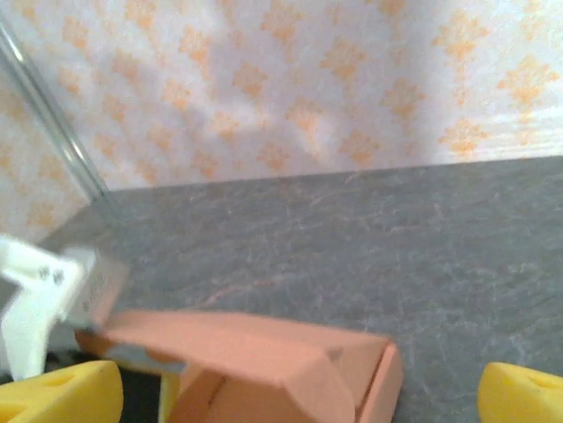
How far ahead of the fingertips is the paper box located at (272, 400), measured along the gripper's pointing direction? Roughly 147 millimetres.
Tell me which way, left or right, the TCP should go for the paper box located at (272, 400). Left, judging by the image.
